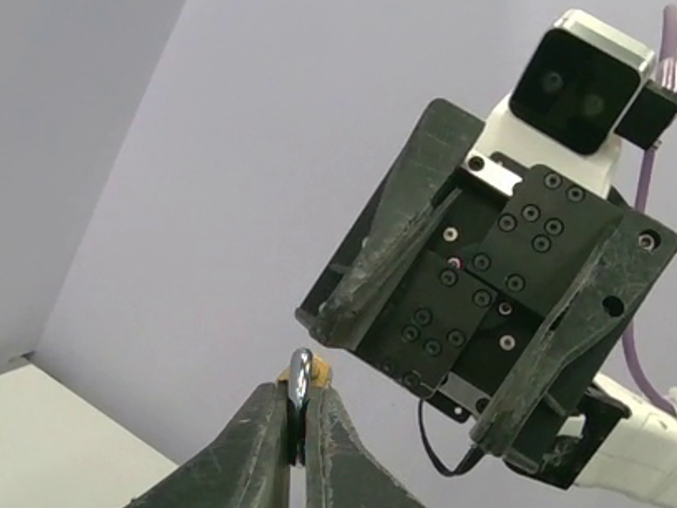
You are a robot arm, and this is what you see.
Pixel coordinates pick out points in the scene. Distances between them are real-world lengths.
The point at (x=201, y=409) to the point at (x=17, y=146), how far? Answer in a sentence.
The vector from the point at (x=201, y=409) to the point at (x=17, y=146) has a length of 41.5 centimeters.

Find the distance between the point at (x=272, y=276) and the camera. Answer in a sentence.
The distance between the camera and the point at (x=272, y=276) comes out to 93.9 centimeters.

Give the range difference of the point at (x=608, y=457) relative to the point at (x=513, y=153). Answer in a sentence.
Relative to the camera, the point at (x=608, y=457) is deeper than the point at (x=513, y=153) by 9.8 centimeters.

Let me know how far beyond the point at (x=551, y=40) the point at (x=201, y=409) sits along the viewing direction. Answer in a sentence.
Behind the point at (x=551, y=40), at a greater camera distance, sits the point at (x=201, y=409), by 70.2 centimeters.

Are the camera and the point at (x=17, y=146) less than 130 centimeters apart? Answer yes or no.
yes

